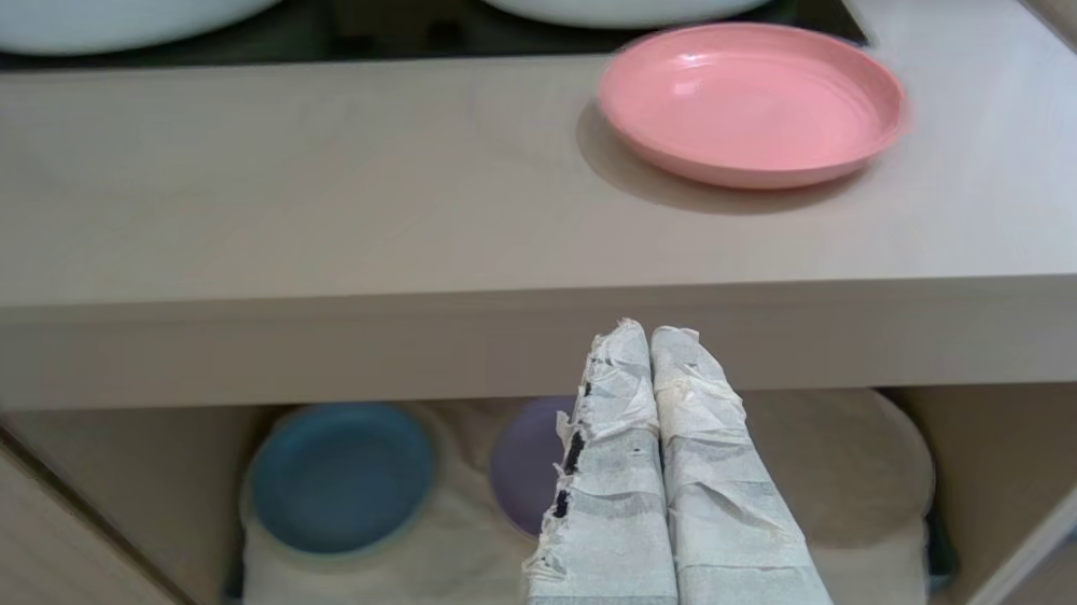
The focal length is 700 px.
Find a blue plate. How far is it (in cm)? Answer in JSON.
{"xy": [341, 476], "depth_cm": 76.2}
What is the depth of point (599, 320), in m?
0.383
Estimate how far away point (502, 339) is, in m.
0.393
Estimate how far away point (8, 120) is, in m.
0.489
